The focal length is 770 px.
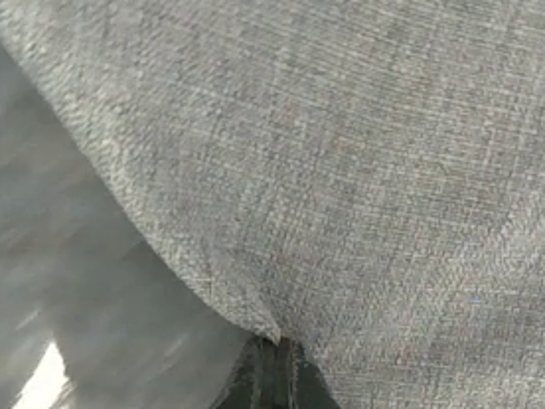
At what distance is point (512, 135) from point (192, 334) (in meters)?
0.070

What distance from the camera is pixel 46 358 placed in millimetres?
143

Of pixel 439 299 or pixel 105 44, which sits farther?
pixel 439 299

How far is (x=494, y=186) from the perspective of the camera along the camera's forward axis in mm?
144

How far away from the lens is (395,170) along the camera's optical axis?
0.141 meters

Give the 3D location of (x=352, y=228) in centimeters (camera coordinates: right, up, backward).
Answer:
(1.5, -0.5, -14.3)

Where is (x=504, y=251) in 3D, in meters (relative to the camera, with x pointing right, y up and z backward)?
(0.045, -0.009, -0.147)

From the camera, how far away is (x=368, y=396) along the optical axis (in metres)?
0.151

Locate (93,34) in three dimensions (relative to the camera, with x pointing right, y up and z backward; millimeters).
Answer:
(-29, 27, -127)

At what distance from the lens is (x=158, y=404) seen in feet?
0.490

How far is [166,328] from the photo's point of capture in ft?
0.477

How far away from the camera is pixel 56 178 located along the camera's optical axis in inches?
5.27

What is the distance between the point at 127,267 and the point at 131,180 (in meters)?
0.017

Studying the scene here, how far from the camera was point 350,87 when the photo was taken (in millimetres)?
137

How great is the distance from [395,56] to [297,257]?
4.0 cm

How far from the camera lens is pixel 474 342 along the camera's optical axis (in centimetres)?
15.1

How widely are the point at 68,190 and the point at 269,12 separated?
4.6 cm

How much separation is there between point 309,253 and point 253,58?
1.44 inches

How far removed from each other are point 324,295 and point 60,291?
0.159 ft

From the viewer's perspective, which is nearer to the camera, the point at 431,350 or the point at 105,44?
the point at 105,44
